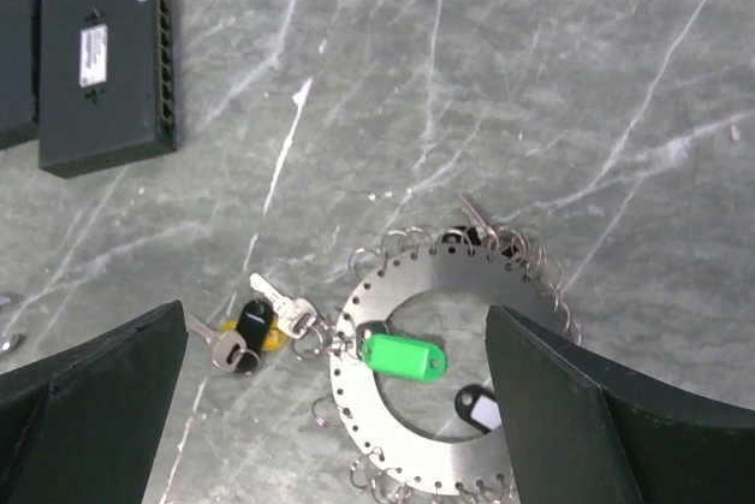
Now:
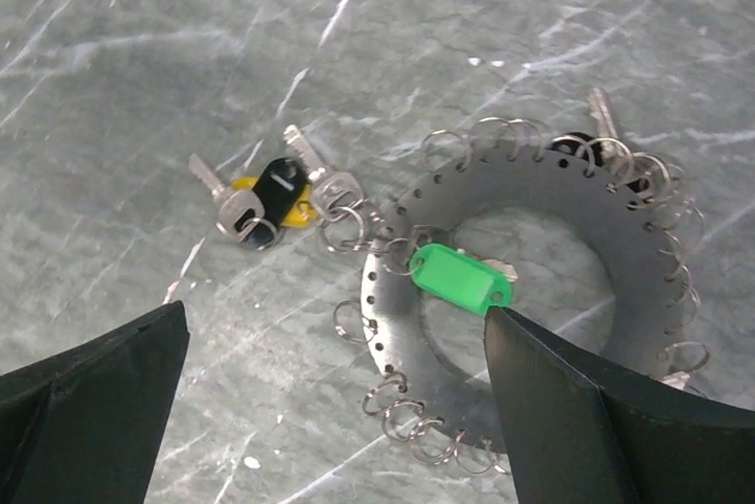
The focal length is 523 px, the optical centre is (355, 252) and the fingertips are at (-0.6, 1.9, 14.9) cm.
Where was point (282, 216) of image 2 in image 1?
[261, 343]
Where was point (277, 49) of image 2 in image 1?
[234, 225]
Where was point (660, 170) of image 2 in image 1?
[518, 237]
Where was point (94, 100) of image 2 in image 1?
[112, 294]
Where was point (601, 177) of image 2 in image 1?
[481, 253]
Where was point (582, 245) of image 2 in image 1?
[486, 307]
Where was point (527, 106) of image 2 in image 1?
[417, 217]
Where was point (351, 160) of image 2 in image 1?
[303, 289]
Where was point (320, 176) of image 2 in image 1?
[282, 306]
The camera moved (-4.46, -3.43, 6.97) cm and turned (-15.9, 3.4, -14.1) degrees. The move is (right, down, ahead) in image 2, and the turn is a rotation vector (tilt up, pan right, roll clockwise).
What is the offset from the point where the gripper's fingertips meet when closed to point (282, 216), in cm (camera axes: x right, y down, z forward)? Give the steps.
Match in image 1: (261, 343)
Lens distortion: small
Corrected for the turn = (261, 343) rotated by (15.9, -3.4, 14.1) degrees = (227, 169)
Shift in x = 227 - 282 = -55 px
Pixels from centre = 227 - 355 = -128 px
Depth = (focal length * move right - pixels from centre * move ahead) / shift = (523 * (-4.46) - (-128) * 6.97) / (-55) = (-2332.58 - (-892.16)) / (-55) = -1440.42 / (-55) = 26.2 cm
Right of the camera = (x - centre x) * depth / focal length = (282 - 355) * 26.2 / 523 = -3.7 cm
Down from the camera = (y - centre y) * depth / focal length = (216 - 252) * 26.2 / 523 = -1.8 cm
Offset = (right, down, depth) - fingertips = (-3.7, -1.8, 26.2) - (-0.6, 1.9, 14.9) = (-3.1, -3.7, 11.3) cm
Would the fingertips close on that exact spot? no
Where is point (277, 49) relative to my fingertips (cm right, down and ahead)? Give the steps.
Match in image 1: (234, 225)
Lens distortion: small
Corrected for the turn = (234, 225) rotated by (15.9, -3.4, 14.1) degrees = (222, 37)
Shift in x = 222 - 277 = -55 px
Pixels from centre = 222 - 355 = -133 px
Depth = (focal length * move right - pixels from centre * move ahead) / shift = (523 * (-4.46) - (-133) * 6.97) / (-55) = (-2332.58 - (-927.01)) / (-55) = -1405.57 / (-55) = 25.6 cm
Right of the camera = (x - centre x) * depth / focal length = (277 - 355) * 25.6 / 523 = -3.8 cm
Down from the camera = (y - centre y) * depth / focal length = (49 - 252) * 25.6 / 523 = -9.9 cm
Offset = (right, down, depth) - fingertips = (-3.8, -9.9, 25.6) - (-0.6, 1.9, 14.9) = (-3.2, -11.8, 10.7) cm
Would the fingertips close on that exact spot? no
